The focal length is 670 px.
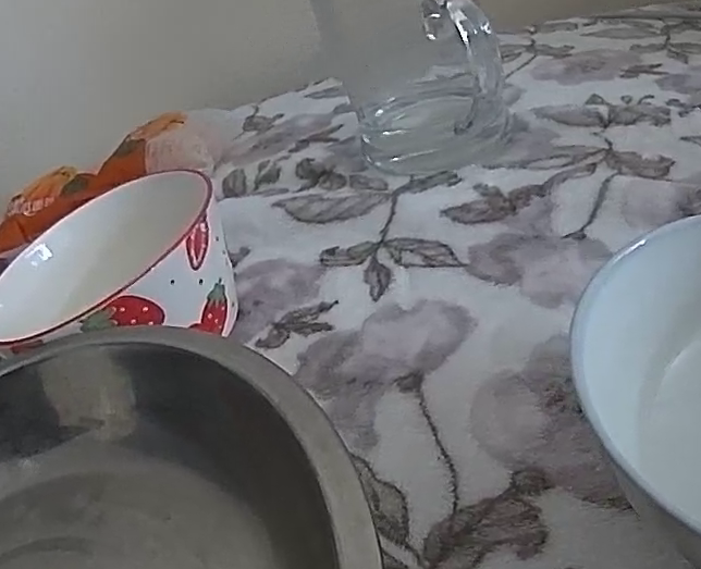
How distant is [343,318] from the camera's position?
26.7 cm

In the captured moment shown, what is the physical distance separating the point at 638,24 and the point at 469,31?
0.922 ft

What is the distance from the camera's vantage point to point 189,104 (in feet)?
1.846

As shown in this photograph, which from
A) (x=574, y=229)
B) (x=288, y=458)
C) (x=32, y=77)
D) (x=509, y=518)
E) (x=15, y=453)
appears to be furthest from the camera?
(x=32, y=77)

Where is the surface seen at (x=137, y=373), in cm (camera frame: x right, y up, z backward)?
(-6.4, -2.5, -19.4)

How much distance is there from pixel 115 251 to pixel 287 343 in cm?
10.9

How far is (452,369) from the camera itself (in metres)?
0.226

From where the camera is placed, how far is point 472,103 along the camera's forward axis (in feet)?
1.069

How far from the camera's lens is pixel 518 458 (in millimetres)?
188

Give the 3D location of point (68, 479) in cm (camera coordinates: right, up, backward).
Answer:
(-9.3, -6.0, -19.8)

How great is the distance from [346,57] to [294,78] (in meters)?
0.244

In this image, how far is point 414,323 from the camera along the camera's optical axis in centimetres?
25.1

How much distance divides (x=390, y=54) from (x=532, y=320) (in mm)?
156

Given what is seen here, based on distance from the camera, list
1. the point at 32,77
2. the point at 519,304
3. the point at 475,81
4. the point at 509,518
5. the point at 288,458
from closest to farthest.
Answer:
the point at 288,458 → the point at 509,518 → the point at 519,304 → the point at 475,81 → the point at 32,77

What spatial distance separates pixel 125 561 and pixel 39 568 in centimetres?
3.5

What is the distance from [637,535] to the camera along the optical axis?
15.6cm

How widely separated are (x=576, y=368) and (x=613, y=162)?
198 millimetres

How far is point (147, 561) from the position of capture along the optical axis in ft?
0.548

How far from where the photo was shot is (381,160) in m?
0.360

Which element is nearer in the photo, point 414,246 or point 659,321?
point 659,321

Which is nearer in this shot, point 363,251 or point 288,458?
point 288,458

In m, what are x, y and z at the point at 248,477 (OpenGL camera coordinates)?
(-0.027, -0.050, -0.168)

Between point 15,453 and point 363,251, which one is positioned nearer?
point 15,453
